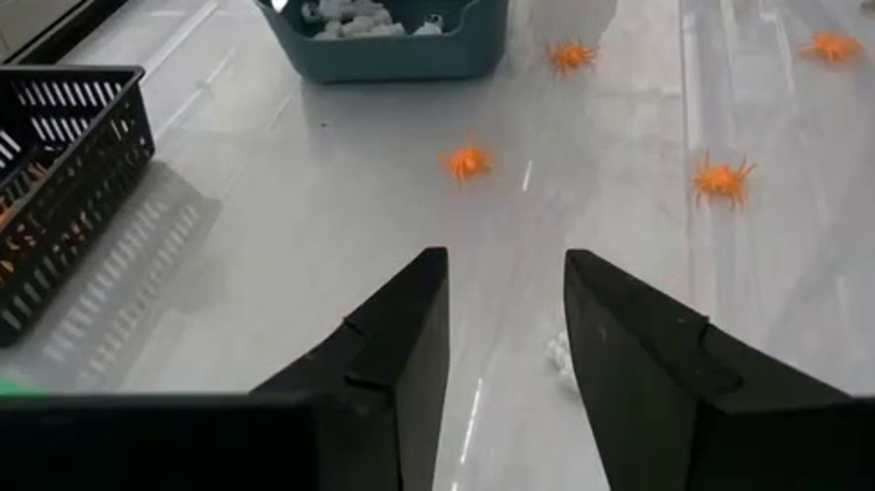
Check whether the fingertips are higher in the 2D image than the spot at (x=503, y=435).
yes
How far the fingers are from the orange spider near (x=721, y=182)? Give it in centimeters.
20.6 centimeters
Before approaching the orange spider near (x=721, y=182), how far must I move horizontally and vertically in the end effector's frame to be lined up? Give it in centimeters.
right: 11.7 centimeters, then down: 4.4 centimeters
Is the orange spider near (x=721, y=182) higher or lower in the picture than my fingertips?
higher
